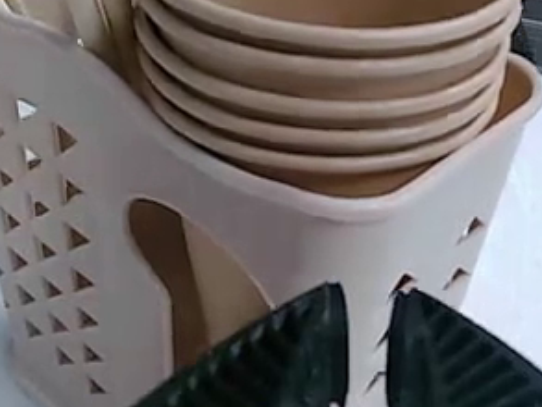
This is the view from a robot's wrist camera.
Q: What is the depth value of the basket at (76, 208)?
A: roughly 21 cm
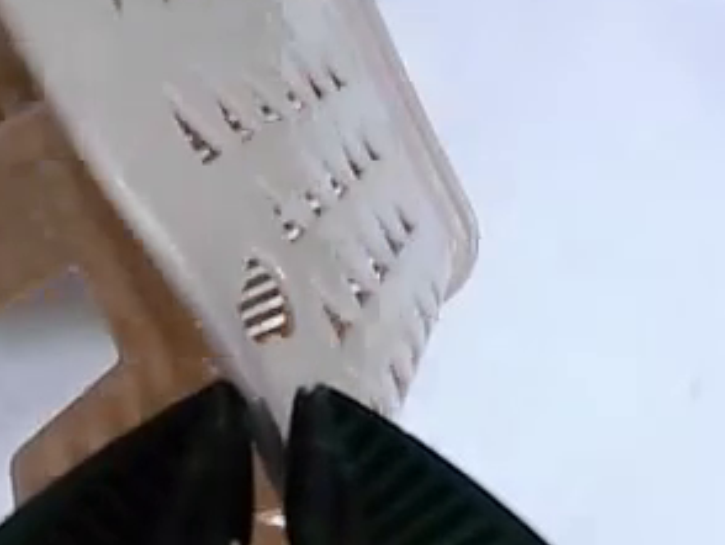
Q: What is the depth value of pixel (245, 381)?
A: roughly 13 cm
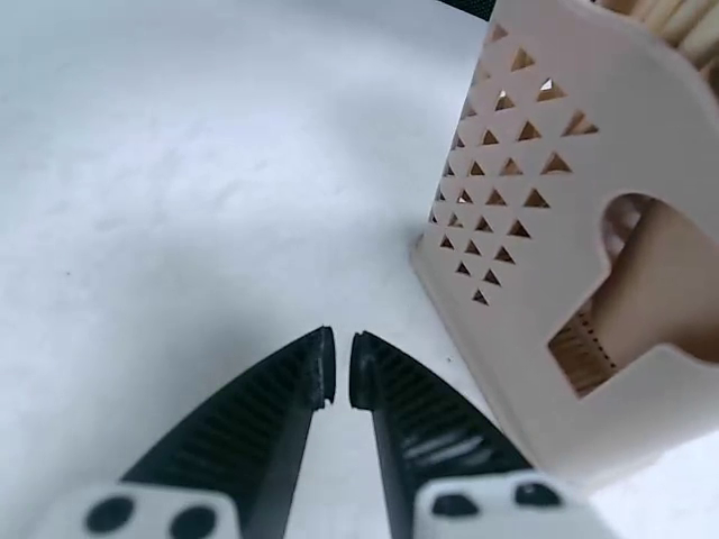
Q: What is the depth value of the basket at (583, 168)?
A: roughly 14 cm
